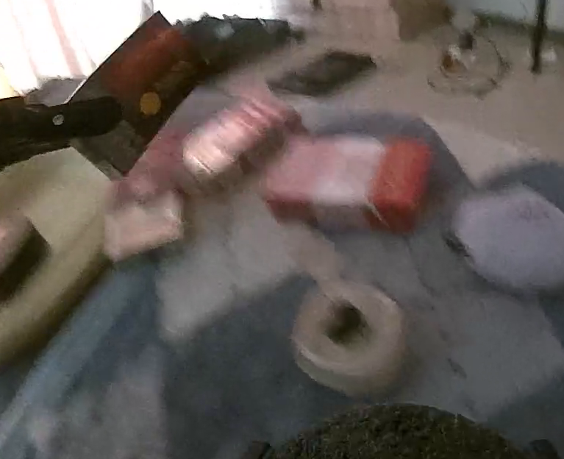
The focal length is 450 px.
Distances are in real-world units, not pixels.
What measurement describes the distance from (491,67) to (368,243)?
4.185 feet

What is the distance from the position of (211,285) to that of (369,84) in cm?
115.2

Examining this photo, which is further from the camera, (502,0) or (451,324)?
(502,0)

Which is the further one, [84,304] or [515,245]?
[84,304]

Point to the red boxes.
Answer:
(350, 180)

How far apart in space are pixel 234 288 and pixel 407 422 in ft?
0.50

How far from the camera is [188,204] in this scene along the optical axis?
29.0 cm

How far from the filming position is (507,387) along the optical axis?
147 mm

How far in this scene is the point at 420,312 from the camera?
0.601ft

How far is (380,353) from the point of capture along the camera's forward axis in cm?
14.7

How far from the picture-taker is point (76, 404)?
0.729ft

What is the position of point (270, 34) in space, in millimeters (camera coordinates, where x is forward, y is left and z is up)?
(1603, 79, 723)

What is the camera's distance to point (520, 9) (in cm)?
138.8

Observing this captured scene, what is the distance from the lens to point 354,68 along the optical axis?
1.29 metres

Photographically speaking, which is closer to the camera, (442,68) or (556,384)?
(556,384)

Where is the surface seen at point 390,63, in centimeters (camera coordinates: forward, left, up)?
(135.5, -30.5, 53.2)

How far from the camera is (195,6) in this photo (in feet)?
6.38

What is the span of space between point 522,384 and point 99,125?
0.23 meters
